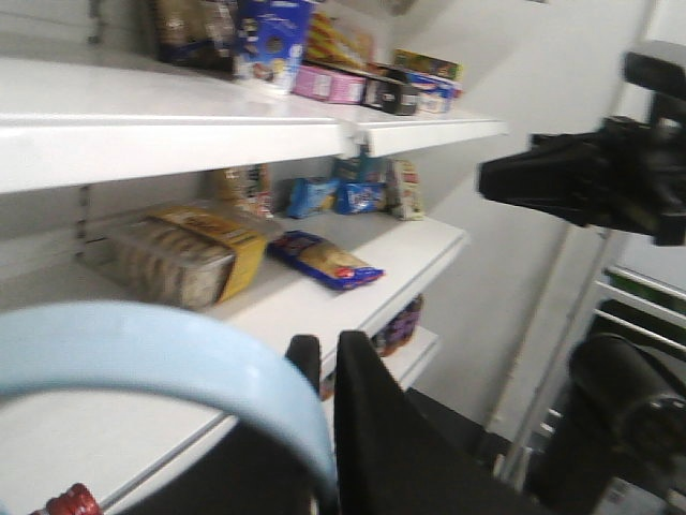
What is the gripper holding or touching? The black gripper appears to be holding a light blue curved band that looks like a basket handle.
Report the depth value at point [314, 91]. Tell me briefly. Roughly 64.6 cm from the viewpoint.
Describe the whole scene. White shelves hold a scattering of packaged snacks, including a clear plastic container and several colourful packets. A light blue curved band and black gripper fingers are in the foreground. Another black robotic gripper is blurred on the right, in front of a pale wall.
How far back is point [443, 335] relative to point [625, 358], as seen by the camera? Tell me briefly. Around 109.5 cm, I think.
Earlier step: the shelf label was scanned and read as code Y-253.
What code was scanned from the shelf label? The scanned shelf label code was Y-253.
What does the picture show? It shows a robot gripper in front of white shelves stocked with packaged snacks, with a light blue curved band in the foreground.
